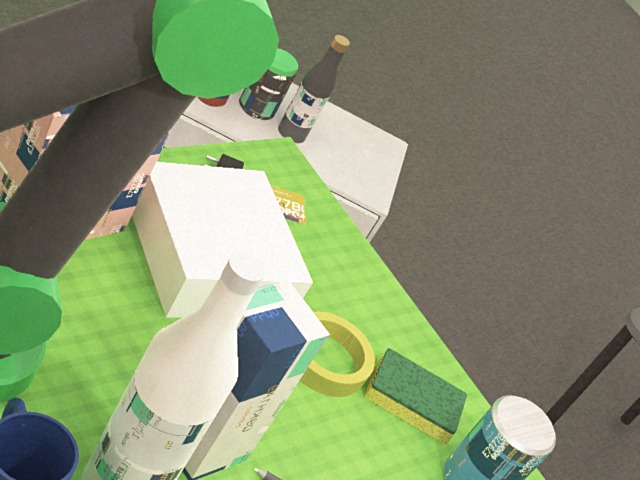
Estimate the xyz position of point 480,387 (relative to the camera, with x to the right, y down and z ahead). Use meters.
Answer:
(0.372, 0.341, 2.766)

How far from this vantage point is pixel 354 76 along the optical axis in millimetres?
3507

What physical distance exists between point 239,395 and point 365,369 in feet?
0.92

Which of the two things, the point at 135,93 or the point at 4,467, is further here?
the point at 4,467

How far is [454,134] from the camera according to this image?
11.545 feet

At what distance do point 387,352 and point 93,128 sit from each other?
1.705 ft

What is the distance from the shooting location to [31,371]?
1086mm

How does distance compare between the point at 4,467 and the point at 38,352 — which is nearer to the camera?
the point at 4,467

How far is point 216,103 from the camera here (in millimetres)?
2269

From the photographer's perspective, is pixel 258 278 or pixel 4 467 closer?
pixel 258 278

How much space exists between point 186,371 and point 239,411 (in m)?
0.14

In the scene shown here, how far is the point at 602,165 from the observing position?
3.78 meters

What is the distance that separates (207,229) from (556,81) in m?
2.97

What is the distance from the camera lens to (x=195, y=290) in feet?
4.05

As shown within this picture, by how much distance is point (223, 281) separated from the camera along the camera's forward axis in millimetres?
897

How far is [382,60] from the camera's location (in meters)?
3.65

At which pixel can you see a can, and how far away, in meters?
(503, 443), 1.186 meters

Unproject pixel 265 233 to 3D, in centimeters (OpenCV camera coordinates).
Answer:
(-6.0, -0.7, 131.7)

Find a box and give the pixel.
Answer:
(208, 229)
